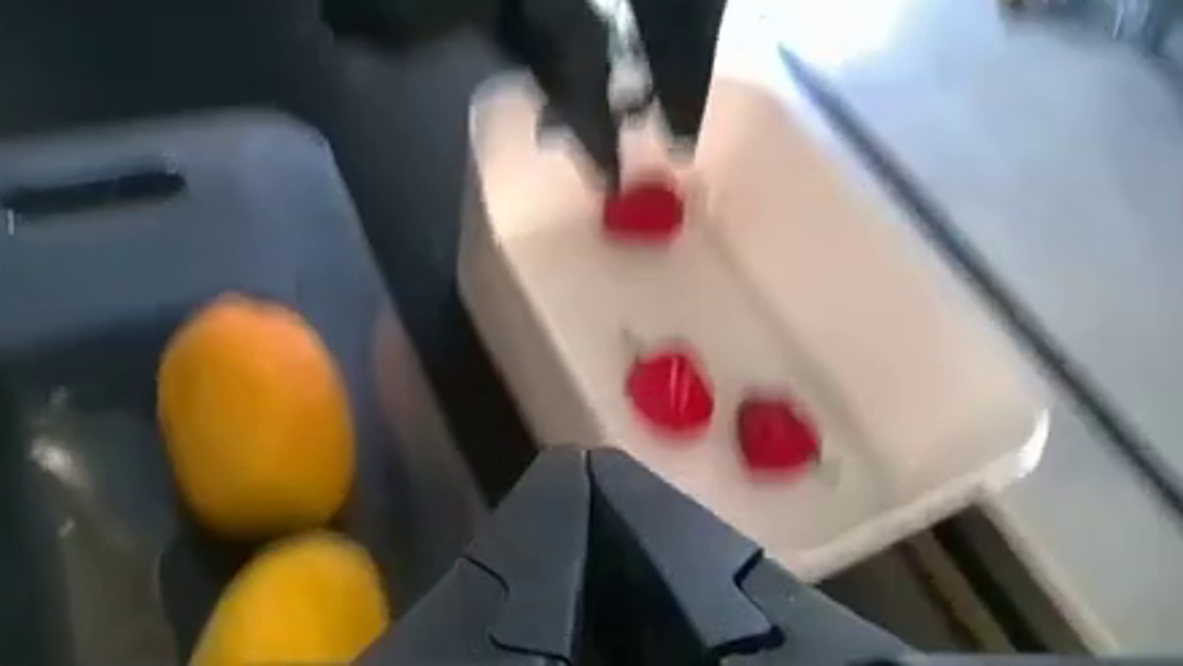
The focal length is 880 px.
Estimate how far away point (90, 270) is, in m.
0.296
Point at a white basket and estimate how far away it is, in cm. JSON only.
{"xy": [817, 306], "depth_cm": 36.1}
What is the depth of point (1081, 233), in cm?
188.8
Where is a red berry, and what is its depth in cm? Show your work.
Position in the image: (777, 430)
Endpoints: (739, 435), (817, 435)
Span in the image = 817 - 739 = 78 px
Real span: about 2.9 cm
Distance = focal length * real span / span in the image = 880 * 2.9 / 78 = 32.7 cm
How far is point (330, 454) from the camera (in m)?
0.258
